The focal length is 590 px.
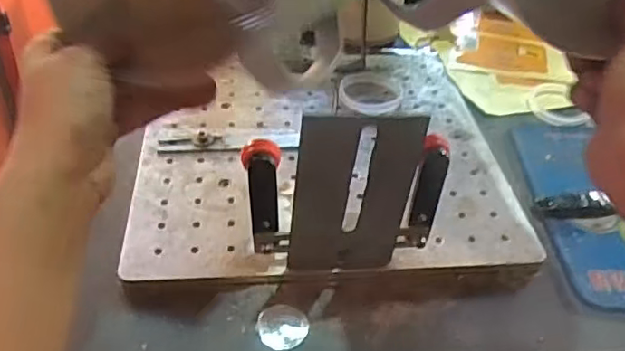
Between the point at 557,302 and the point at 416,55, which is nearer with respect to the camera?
the point at 557,302

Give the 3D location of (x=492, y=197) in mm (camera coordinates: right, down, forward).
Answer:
(143, 18, 469)

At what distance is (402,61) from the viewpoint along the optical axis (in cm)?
62.9

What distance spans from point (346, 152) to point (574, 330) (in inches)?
7.79

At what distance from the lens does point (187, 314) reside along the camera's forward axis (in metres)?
0.379

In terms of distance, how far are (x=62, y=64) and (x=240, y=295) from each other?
0.183 metres

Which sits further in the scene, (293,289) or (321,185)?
(293,289)

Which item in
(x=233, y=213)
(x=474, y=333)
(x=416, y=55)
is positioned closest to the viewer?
(x=474, y=333)

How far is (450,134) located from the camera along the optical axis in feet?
1.753

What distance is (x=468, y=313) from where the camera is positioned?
39.1cm

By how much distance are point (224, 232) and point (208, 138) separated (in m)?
0.110

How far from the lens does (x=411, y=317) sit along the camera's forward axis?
389 mm

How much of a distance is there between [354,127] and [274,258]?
4.93 inches

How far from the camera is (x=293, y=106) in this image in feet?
1.818

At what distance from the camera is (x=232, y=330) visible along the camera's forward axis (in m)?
0.371

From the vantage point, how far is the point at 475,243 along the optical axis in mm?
429

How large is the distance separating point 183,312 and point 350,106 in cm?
26.1

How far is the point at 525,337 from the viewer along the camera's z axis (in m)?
0.381

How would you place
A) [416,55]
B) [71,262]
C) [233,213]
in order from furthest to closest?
[416,55] → [233,213] → [71,262]

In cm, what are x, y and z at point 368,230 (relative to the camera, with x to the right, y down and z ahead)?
(3.6, 3.5, 38.1)

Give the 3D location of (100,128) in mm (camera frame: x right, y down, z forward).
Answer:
(-108, -24, 301)

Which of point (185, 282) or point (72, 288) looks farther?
point (185, 282)

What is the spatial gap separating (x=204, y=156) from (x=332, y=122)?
19.3 cm
